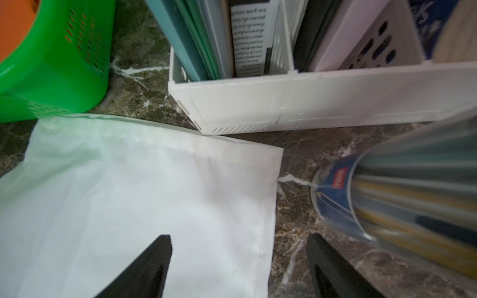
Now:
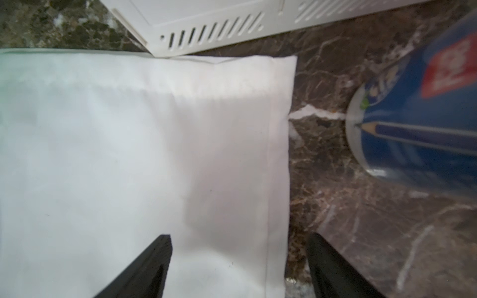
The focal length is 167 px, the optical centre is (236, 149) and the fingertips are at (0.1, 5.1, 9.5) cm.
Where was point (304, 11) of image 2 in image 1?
[289, 125]
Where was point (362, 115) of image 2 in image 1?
[318, 186]
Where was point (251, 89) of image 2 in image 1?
[256, 161]
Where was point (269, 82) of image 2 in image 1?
[267, 160]
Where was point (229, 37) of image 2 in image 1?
[247, 130]
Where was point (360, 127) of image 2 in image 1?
[315, 193]
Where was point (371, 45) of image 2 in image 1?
[327, 145]
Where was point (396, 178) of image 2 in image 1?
[339, 227]
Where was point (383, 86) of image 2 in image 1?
[332, 171]
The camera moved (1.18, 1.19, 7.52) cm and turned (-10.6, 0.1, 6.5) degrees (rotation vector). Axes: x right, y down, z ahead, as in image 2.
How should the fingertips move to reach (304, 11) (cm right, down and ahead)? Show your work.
Match in image 1: (289, 125)
Lens distortion: small
With the camera's turn undone = (289, 125) rotated by (10.6, -0.1, -6.5) degrees = (286, 86)
Shift in y = 86 - 11 = 75 px
Pixels from centre = 86 - 149 = -63 px
Depth = (focal length × move down - pixels from centre × move ahead) / shift = (167 × 1.19 - (-63) × 7.52) / 75 = (198.73 - (-473.76)) / 75 = 672.49 / 75 = 9.0 cm
Right of the camera ≈ 3.7 cm
Down from the camera ≈ -6.9 cm
From the fingertips = (right, down, depth) - fingertips = (3.7, -6.9, 9.0) - (0.1, 5.1, 9.5) = (3.6, -12.0, -0.5) cm
Between the fingers? no
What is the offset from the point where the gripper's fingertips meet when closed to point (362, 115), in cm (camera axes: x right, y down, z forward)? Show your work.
Match in image 1: (318, 186)
Lens distortion: small
With the camera's turn undone = (318, 186) rotated by (10.6, -0.1, -6.5) degrees = (318, 145)
Shift in x = 318 - 362 = -44 px
Pixels from centre = 318 - 236 = 82 px
Depth = (focal length × move right - pixels from centre × move ahead) / shift = (167 × 1.18 - 82 × 7.52) / (-44) = (197.06 - 616.64) / (-44) = -419.58 / (-44) = 9.5 cm
Right of the camera = (x - centre x) × depth / focal length = (362 - 236) × 9.5 / 167 = 7.2 cm
Down from the camera = (y - centre y) × depth / focal length = (115 - 149) × 9.5 / 167 = -1.9 cm
From the fingertips = (right, down, depth) - fingertips = (7.2, -1.9, 9.5) - (0.1, 5.1, 9.5) = (7.1, -7.0, 0.0) cm
Between the fingers? no
